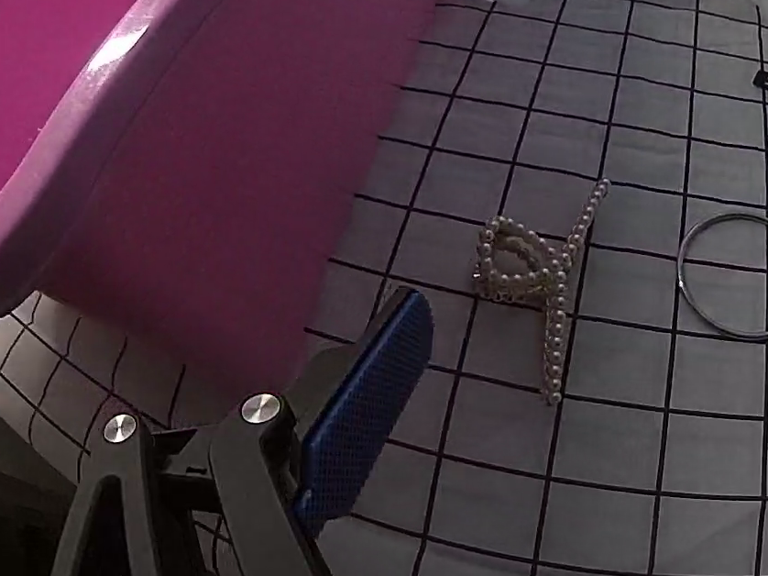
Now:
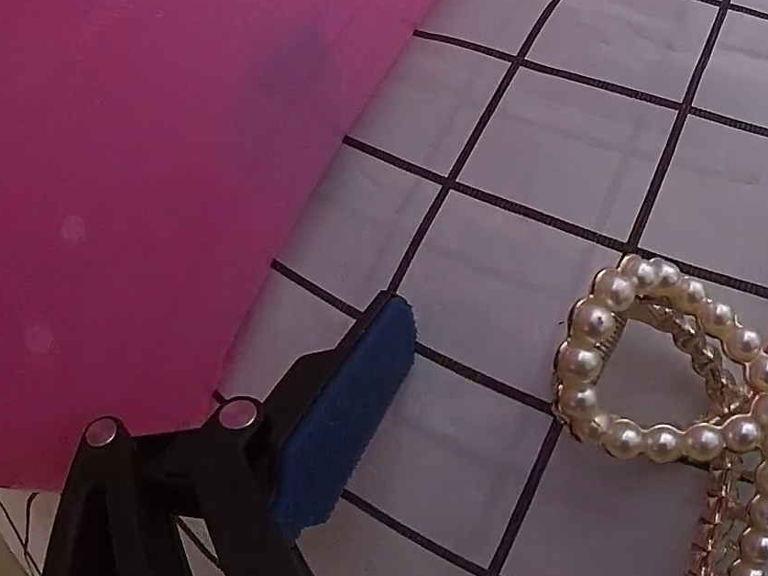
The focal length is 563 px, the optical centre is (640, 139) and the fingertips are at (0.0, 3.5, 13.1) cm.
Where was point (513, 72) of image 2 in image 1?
[431, 154]
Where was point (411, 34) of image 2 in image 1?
[377, 139]
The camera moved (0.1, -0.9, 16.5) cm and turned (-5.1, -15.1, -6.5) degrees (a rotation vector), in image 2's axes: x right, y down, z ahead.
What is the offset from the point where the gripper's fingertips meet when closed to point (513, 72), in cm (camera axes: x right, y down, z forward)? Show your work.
Same point in image 1: (431, 154)
Lens distortion: too large to triangulate
Estimated depth ≈ 14.7 cm
Right of the camera = (x − centre x) × depth ÷ focal length = (513 − 640) × 14.7 ÷ 563 = -3.3 cm
Down from the camera = (y − centre y) × depth ÷ focal length = (72 − 139) × 14.7 ÷ 563 = -1.7 cm
Offset = (right, down, depth) − fingertips = (-3.3, -1.7, 14.7) − (0.0, 3.5, 13.1) = (-3.3, -5.2, 1.6) cm
Is that point where the fingertips would close? no
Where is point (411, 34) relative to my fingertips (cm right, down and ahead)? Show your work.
Same point in image 1: (377, 139)
Lens distortion: too large to triangulate
Estimated depth ≈ 14.9 cm
Right of the camera ≈ -6.5 cm
Down from the camera ≈ -3.0 cm
Offset = (right, down, depth) − fingertips = (-6.5, -3.0, 14.9) − (0.0, 3.5, 13.1) = (-6.5, -6.5, 1.8) cm
Is that point where the fingertips would close? no
